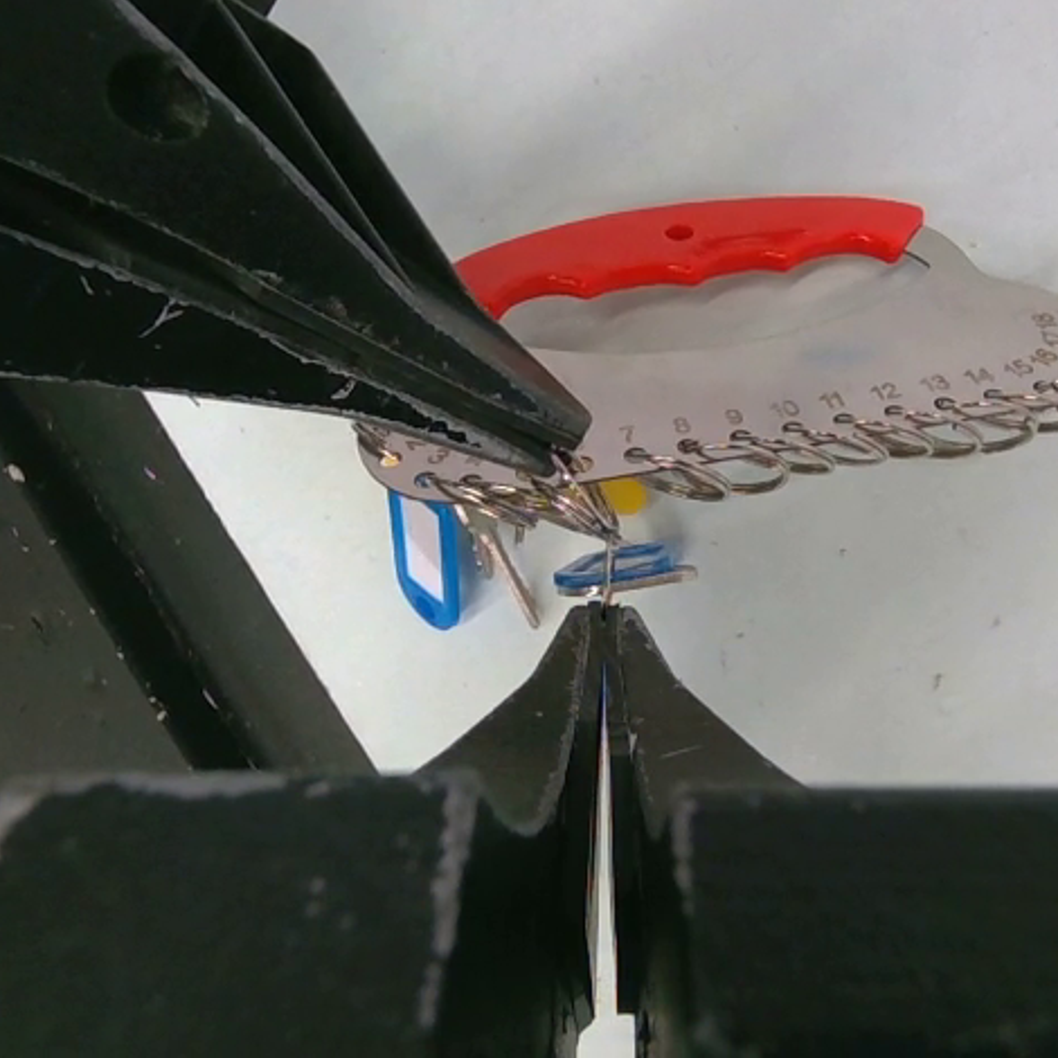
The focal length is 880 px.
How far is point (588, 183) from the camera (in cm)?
22.6
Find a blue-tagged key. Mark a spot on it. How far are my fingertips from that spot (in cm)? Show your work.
Where the fingertips would meet: pixel (603, 623), depth ~ 14.9 cm
Blue-tagged key: pixel (428, 539), depth ~ 22.7 cm
Forward = object depth - fingertip depth = 22.7 - 14.9 = 7.8 cm
Right of the fingertips ~ -4.6 cm
Down from the fingertips ~ -1.3 cm
Straight-line distance = sqrt(forward**2 + right**2 + down**2) = sqrt(7.8**2 + (-4.6)**2 + (-1.3)**2) = 9.1 cm
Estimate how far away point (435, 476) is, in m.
0.165
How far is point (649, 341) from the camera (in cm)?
22.2
